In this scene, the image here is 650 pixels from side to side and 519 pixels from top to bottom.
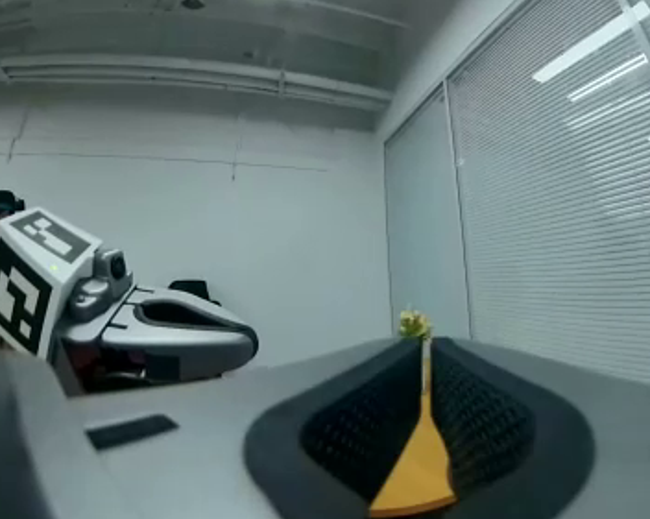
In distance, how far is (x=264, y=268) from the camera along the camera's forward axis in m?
2.385

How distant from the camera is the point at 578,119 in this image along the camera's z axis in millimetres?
602

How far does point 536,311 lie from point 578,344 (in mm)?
219

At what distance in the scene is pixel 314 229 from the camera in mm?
2435

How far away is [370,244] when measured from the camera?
8.057 ft

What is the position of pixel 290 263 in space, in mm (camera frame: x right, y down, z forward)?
(-280, 32, 2401)

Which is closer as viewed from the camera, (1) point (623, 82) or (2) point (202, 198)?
(1) point (623, 82)

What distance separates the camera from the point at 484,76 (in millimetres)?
1046

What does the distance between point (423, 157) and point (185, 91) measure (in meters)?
2.335

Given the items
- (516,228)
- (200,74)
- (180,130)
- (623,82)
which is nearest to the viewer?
(623,82)

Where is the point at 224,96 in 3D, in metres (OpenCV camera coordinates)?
(-1.038, -1.460, 2.439)

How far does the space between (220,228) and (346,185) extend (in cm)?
112.7

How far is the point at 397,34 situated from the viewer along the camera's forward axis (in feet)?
6.502

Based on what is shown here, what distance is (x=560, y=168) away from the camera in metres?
0.719

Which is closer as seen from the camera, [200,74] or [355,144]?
[200,74]

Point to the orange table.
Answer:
(418, 464)

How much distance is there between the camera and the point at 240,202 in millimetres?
2404

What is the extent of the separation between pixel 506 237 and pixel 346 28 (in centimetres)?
233.2
